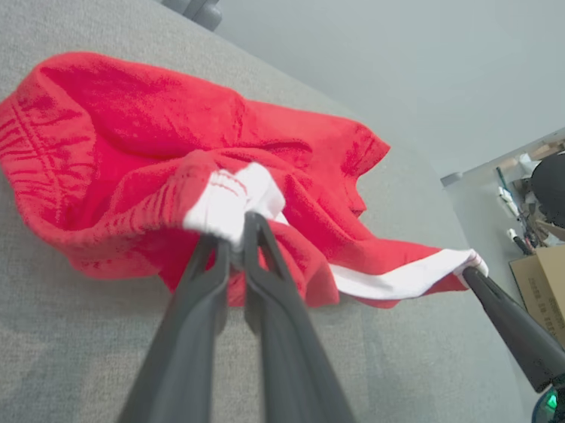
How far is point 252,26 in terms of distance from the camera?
68.4cm

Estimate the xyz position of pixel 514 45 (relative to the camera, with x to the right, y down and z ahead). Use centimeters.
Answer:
(49.4, -35.7, 84.6)

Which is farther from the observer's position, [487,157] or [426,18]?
[487,157]

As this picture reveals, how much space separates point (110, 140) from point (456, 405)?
458 mm

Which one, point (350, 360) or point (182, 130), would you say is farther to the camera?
point (350, 360)

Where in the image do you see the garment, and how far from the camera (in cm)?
[119,140], 19.2 cm

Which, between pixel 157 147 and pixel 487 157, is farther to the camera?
pixel 487 157

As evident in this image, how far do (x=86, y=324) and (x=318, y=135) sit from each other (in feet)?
0.701

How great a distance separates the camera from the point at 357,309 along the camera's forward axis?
0.353m

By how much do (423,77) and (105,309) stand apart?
893 millimetres

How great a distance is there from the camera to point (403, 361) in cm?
38.3

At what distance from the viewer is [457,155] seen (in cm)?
121.9

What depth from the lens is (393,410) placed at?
1.127 ft

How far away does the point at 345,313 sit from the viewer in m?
0.336

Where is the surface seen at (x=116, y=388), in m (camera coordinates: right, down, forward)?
(-0.083, 0.090, 0.175)

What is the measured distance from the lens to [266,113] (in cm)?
26.5

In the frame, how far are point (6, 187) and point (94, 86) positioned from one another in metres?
0.069

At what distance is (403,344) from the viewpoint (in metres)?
0.393
